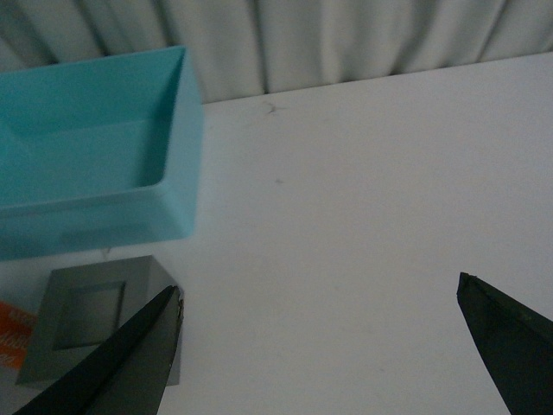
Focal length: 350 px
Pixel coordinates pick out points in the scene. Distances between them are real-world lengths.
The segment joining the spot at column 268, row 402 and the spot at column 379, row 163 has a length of thirty centimetres.
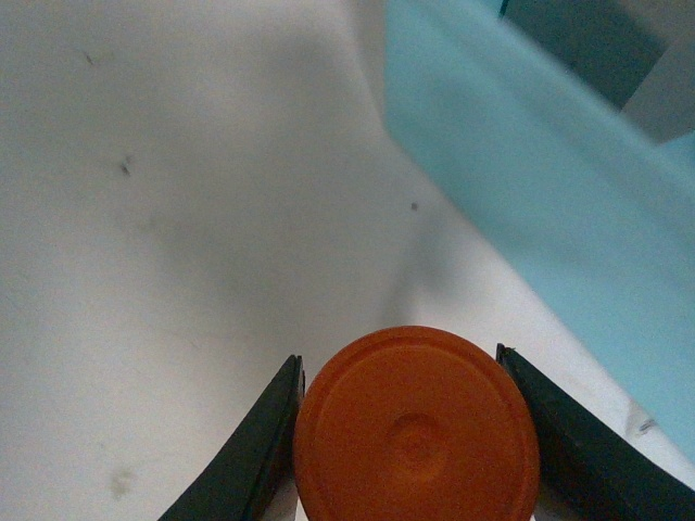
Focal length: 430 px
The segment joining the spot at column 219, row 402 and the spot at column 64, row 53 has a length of twenty-four centimetres.
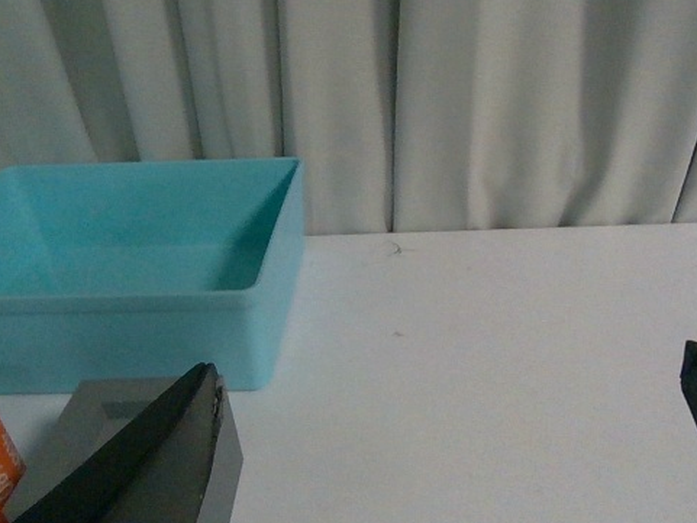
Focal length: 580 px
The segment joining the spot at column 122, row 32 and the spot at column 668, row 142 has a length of fifty-five centimetres.
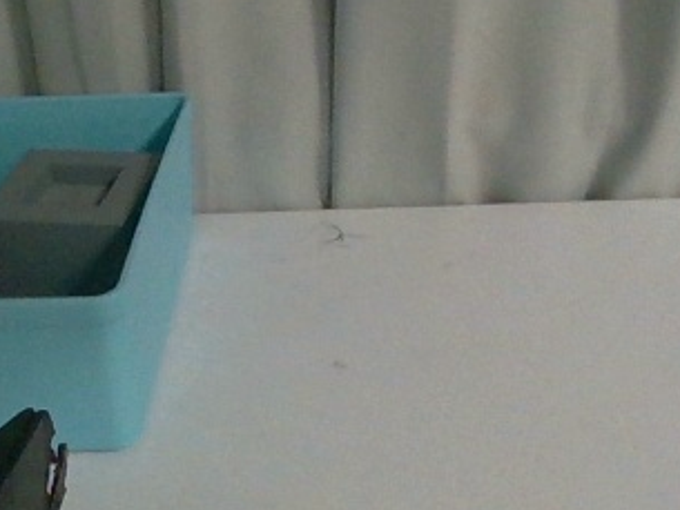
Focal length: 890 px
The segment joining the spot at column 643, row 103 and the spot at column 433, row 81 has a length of sixteen centimetres.
